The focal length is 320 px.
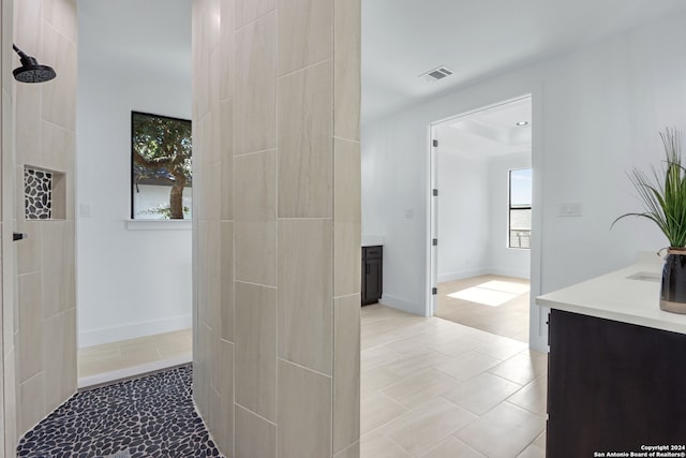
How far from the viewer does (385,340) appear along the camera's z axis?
123 inches

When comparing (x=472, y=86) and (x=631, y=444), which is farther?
(x=472, y=86)

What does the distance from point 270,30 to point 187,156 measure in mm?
2571

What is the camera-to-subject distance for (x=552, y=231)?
2.74 metres

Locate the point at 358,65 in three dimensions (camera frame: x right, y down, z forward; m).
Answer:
(0.06, -0.59, 1.15)

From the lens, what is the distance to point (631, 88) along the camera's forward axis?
232 cm

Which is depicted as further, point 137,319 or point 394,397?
point 137,319

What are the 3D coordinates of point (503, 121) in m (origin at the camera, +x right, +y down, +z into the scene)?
(2.36, -1.58, 4.64)

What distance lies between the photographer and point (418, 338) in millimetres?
3170

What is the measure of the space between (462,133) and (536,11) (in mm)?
3160

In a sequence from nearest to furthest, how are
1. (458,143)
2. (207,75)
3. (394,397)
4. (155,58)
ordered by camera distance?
(207,75)
(394,397)
(155,58)
(458,143)

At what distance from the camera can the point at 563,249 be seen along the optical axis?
2.69 metres

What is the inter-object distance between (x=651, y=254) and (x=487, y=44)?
6.32ft

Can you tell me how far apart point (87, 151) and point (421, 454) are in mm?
3489

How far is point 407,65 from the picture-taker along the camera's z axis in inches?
113

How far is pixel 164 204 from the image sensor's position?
326 centimetres

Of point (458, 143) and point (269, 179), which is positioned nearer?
point (269, 179)

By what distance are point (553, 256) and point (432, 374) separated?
1471 millimetres

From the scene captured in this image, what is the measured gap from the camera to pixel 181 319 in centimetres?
332

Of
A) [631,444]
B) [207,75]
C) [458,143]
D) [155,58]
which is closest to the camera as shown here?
[631,444]

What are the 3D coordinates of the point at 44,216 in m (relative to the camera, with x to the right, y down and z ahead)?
(-1.85, -0.08, 1.96)

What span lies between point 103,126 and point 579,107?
4.15 meters

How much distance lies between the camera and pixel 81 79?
9.18 feet
